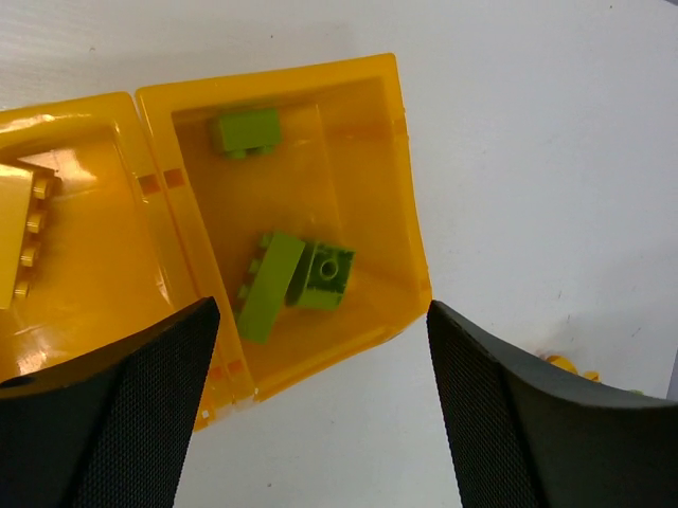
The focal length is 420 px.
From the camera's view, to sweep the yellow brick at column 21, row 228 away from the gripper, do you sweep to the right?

No.

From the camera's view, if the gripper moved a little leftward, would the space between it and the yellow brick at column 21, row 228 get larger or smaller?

Smaller.

